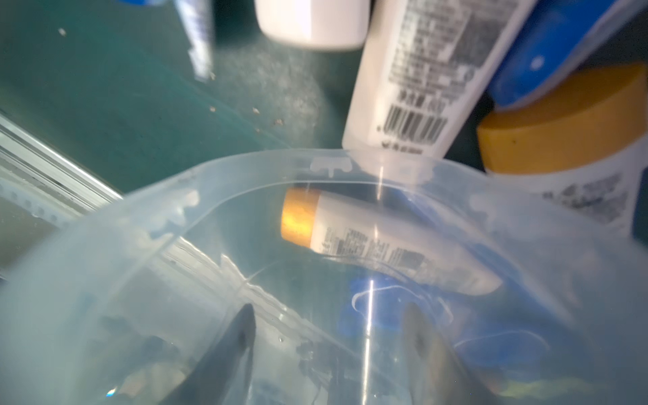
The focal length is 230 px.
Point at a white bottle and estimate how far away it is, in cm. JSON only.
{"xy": [437, 45], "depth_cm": 6.2}
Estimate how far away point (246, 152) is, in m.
0.129
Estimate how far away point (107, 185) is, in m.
0.180
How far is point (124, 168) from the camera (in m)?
0.161
